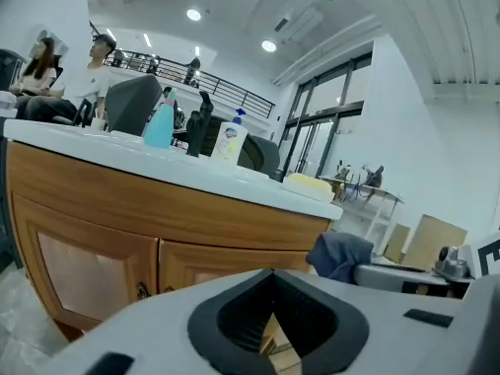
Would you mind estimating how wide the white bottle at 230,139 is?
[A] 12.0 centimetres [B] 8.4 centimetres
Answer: [B]
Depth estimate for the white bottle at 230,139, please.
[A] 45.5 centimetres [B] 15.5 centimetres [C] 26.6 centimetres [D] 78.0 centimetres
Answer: [A]
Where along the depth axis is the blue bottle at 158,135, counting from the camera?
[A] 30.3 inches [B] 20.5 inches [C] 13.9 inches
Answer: [C]
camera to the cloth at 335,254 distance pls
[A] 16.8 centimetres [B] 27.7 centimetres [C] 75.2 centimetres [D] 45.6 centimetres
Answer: [A]
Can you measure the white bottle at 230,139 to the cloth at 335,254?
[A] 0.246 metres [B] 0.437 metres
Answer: [B]
